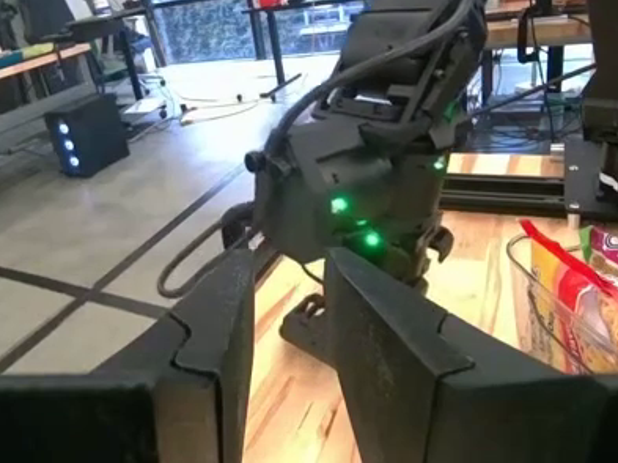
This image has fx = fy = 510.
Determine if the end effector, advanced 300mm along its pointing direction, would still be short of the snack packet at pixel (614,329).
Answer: no
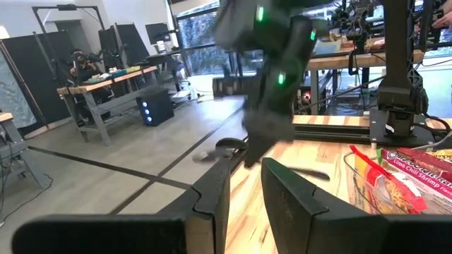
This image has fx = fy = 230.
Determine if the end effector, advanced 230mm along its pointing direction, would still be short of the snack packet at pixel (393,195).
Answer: no
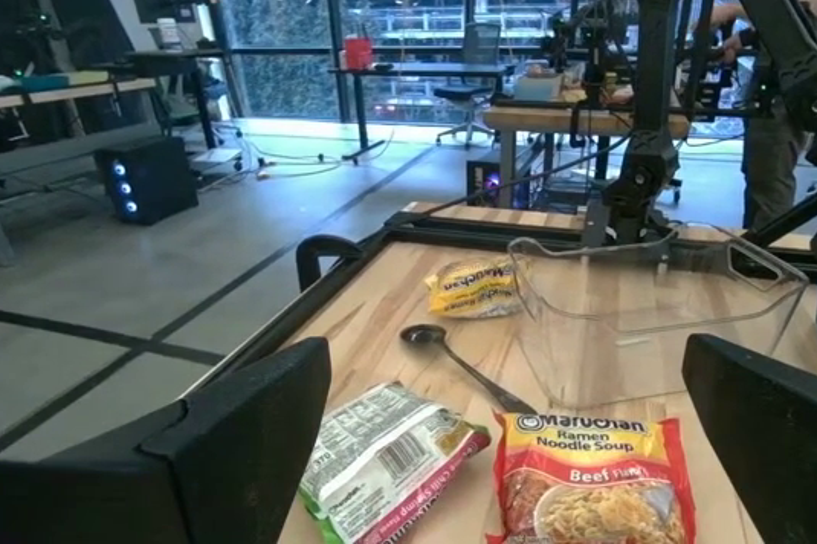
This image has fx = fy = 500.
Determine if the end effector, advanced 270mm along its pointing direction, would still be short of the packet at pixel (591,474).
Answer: no
